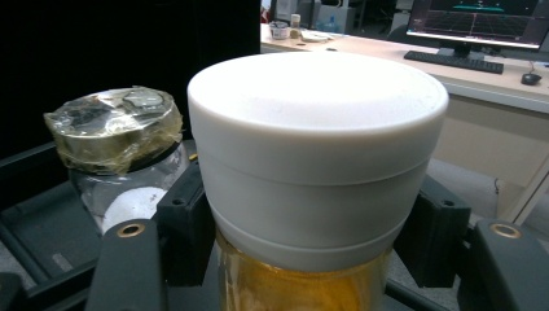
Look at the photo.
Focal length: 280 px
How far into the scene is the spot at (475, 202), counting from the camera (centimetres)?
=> Somewhere near 156.1 cm.
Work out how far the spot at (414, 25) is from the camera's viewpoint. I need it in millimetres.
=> Approximately 1594 mm.
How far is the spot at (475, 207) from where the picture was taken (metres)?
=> That's 1.533 m.
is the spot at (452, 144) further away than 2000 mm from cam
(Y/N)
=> N.
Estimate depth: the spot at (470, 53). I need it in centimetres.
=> Somewhere near 154.2 cm.
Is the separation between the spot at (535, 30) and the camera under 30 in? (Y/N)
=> N.
